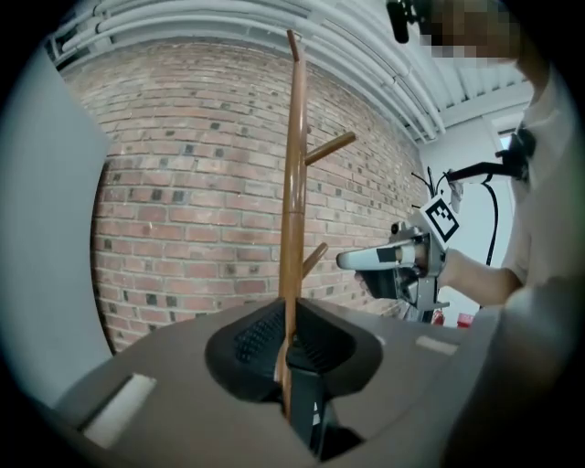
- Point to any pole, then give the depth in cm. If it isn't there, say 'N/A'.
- column 292, row 183, 18.2 cm
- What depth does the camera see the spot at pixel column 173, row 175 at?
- around 35.9 cm
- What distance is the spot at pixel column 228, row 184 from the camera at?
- around 43.5 cm
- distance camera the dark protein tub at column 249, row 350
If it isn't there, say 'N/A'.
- N/A
